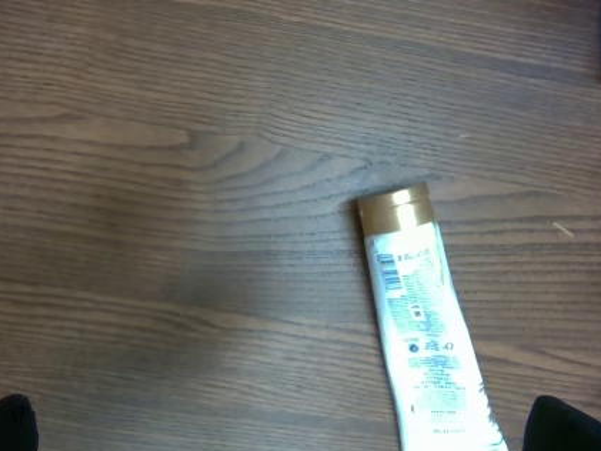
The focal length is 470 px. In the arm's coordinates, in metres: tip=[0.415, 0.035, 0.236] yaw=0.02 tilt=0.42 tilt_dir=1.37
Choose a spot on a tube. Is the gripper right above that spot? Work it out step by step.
Tube: at (453, 441)
Going straight down, the gripper lands at: (240, 291)
Gap right in the picture ≈ 0.146 m
Gap up in the picture ≈ -0.101 m
Picture right, in the arm's axes = (cos(yaw), sin(yaw)) = (cos(0.02), sin(0.02)) = (1.000, 0.020)
Picture up, in the arm's axes = (-sin(yaw), cos(yaw)) = (-0.020, 1.000)
Move = gap right × picture right + gap up × picture up = 0.146 × (1.000, 0.020) + (-0.101) × (-0.020, 1.000) = (0.148, -0.098) m
New position = tip + move = (0.415, 0.035) + (0.148, -0.098) = (0.563, -0.063) m
Distance to move = √(0.148² + (-0.098)²) = 0.178 m
Lined up (within 0.02 m)? 0.178 ≥ 0.02, so no
